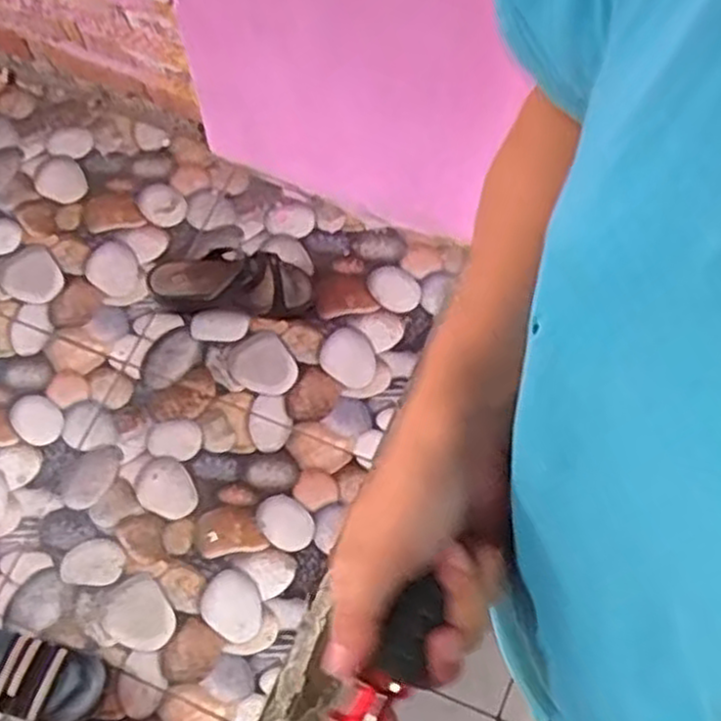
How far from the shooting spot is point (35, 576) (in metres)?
1.021

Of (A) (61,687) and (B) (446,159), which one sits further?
(B) (446,159)

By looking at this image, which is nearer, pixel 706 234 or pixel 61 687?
pixel 706 234

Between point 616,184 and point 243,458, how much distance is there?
86.8cm

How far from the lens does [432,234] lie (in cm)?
121.4

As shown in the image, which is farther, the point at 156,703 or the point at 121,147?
the point at 121,147

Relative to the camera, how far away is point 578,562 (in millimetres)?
330

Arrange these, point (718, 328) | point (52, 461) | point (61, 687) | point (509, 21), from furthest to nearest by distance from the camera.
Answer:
1. point (52, 461)
2. point (61, 687)
3. point (509, 21)
4. point (718, 328)

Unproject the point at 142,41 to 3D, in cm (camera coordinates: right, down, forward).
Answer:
(-30.3, -42.8, 115.9)

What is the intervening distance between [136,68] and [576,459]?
1080mm

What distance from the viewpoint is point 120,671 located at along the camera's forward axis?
0.952 meters

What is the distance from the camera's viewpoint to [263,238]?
3.987 ft

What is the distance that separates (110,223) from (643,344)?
1095 mm

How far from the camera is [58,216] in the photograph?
1238 mm

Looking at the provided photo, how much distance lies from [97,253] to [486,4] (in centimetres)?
64.1

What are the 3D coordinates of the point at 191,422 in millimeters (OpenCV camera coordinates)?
(-241, 93, 1102)

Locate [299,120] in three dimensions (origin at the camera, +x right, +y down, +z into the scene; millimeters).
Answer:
(-86, -320, 1145)

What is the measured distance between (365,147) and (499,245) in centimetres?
74.9

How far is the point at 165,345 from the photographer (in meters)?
1.149

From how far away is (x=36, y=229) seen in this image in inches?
48.48

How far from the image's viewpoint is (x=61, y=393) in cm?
111.7

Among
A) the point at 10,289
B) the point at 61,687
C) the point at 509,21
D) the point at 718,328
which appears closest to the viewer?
the point at 718,328

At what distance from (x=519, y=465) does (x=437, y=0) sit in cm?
75.8
